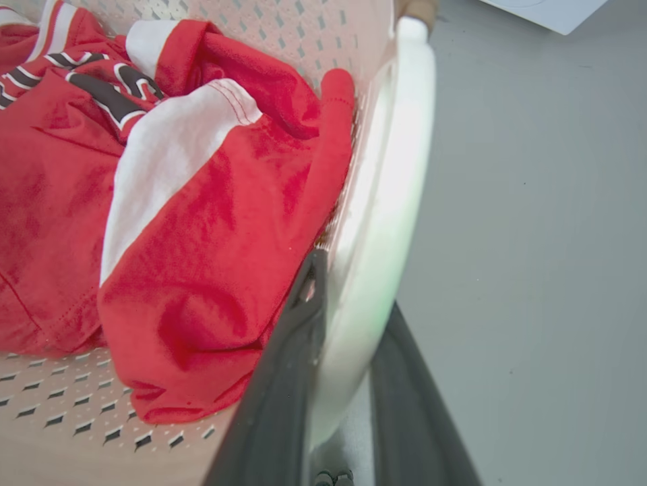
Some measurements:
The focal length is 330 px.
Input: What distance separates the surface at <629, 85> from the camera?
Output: Approximately 44.7cm.
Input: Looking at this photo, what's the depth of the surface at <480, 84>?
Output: 44.3cm or so.
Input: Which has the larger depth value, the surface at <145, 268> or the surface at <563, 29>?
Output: The more distant is the surface at <563, 29>.
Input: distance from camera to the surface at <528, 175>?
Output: Around 42.9cm.
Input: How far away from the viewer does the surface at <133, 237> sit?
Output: About 15.9cm from the camera.
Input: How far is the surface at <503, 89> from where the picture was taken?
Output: It's about 44.3cm away.
